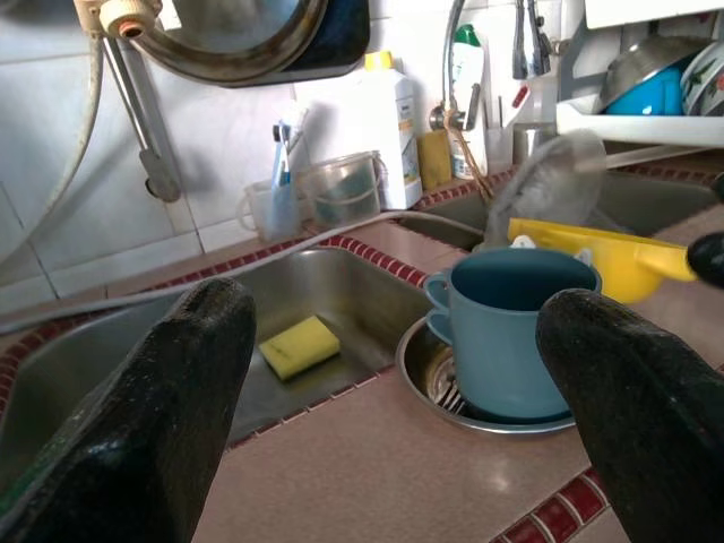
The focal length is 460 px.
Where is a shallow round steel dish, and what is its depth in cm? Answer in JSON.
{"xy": [425, 364], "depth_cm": 32.2}
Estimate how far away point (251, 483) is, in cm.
26.6
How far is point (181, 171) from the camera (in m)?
0.604
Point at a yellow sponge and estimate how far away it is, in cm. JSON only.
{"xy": [308, 344], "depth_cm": 62.2}
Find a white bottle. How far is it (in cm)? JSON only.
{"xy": [386, 89], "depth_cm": 62.5}
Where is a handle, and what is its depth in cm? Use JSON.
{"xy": [438, 319], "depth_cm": 31.3}
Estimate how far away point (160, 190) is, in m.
0.533
